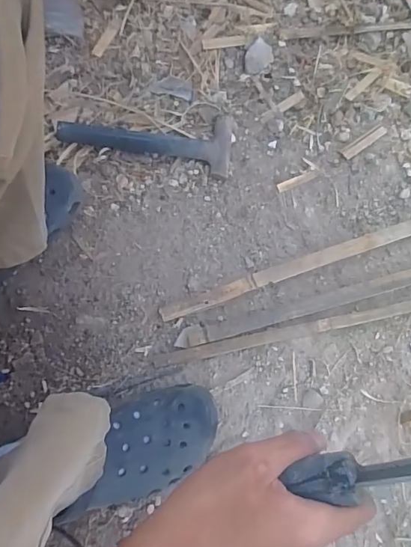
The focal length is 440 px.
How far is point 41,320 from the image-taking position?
1.974ft

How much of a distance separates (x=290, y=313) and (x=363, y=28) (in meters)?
0.45

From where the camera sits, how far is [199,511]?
27.8 cm

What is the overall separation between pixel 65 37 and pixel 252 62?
0.27 metres

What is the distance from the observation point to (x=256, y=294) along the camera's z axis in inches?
23.24

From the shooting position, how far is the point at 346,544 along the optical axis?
504 mm

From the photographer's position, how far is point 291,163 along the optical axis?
24.99 inches

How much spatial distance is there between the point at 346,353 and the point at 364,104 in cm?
35.7

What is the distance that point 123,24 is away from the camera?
0.68m

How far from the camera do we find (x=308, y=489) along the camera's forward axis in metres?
0.28

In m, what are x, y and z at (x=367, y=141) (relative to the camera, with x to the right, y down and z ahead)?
(0.240, -0.190, 0.626)

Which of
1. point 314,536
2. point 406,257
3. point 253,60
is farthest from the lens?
point 253,60

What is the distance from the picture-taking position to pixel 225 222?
24.59 inches

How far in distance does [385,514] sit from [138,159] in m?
0.56

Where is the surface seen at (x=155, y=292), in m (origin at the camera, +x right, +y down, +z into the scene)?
(-0.061, 0.027, 0.602)

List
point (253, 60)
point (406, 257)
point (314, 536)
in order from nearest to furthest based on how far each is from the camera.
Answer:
point (314, 536) < point (406, 257) < point (253, 60)

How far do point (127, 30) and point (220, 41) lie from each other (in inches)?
5.43

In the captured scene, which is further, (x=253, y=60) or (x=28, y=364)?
(x=253, y=60)

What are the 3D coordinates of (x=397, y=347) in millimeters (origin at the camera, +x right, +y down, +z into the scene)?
(257, 99, 557)

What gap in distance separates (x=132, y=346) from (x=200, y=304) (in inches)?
4.20

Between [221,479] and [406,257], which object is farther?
[406,257]

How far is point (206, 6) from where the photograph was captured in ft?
2.19
